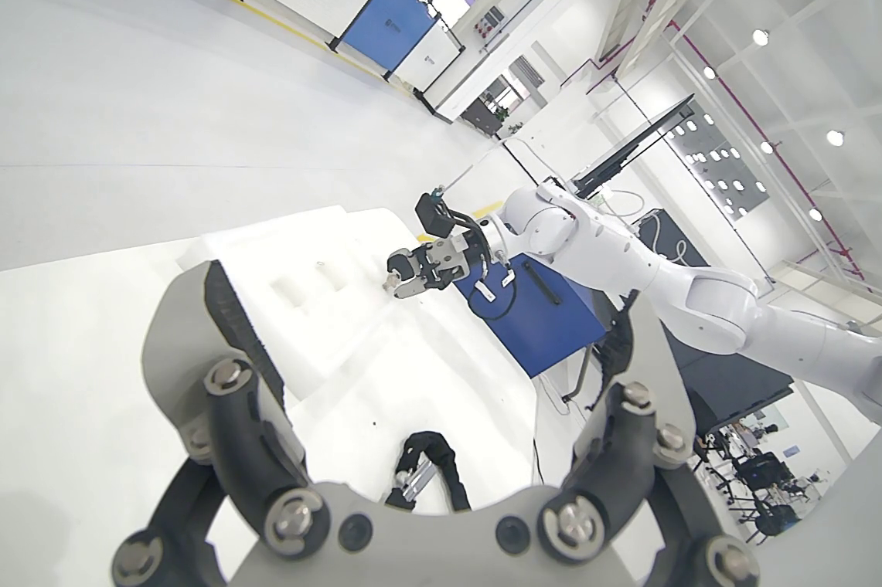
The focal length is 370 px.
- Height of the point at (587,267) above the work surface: 29.6 centimeters
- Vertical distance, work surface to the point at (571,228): 31.2 centimeters
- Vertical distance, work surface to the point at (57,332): 0.0 centimeters
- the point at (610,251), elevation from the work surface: 33.6 centimeters
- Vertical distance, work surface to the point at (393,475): 0.0 centimeters
